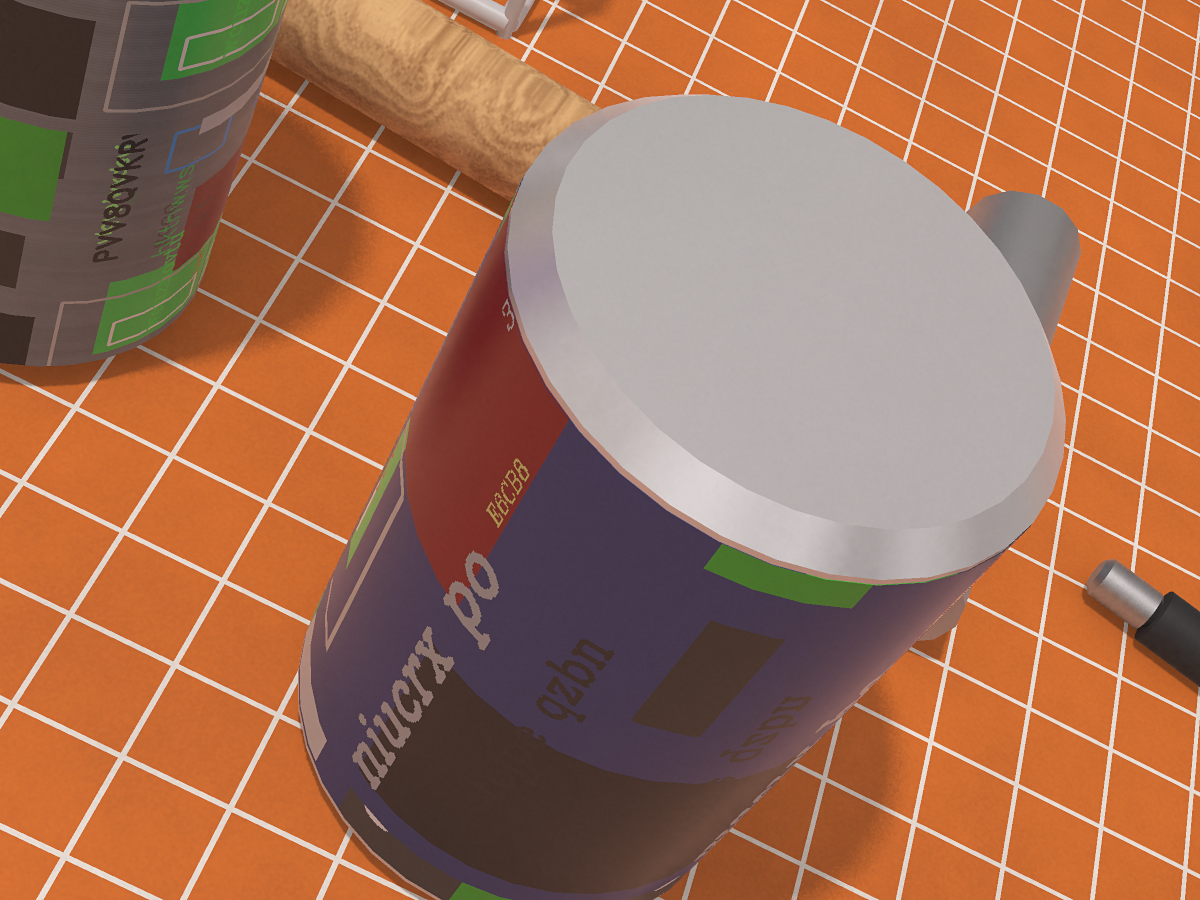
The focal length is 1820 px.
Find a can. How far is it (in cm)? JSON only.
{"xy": [670, 499], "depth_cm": 19.5}
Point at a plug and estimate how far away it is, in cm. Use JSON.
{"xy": [1151, 615], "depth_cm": 35.5}
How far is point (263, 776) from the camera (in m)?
0.276
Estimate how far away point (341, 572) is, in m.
0.267
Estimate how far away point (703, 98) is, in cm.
23.1
